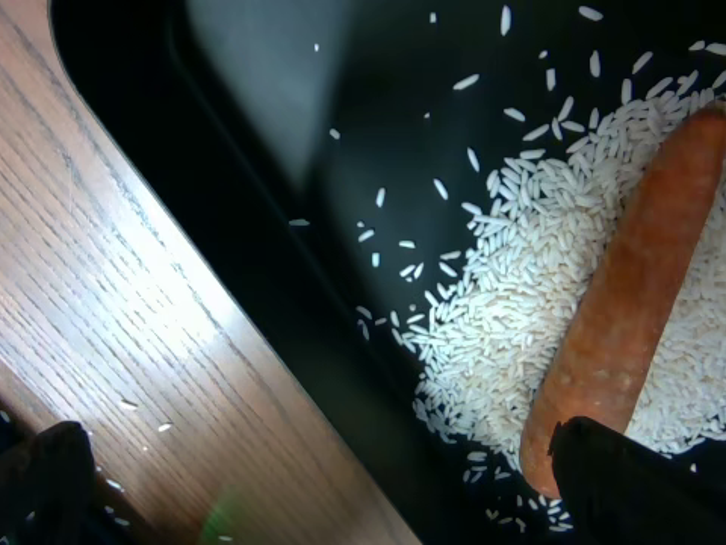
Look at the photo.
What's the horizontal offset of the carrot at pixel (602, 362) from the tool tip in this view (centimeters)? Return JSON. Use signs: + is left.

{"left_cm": -8.6}

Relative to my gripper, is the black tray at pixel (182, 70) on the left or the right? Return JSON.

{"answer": "left"}

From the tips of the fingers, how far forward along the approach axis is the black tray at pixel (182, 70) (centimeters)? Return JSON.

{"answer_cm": 8.4}

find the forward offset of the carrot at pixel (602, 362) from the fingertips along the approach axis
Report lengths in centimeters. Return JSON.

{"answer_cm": 4.9}

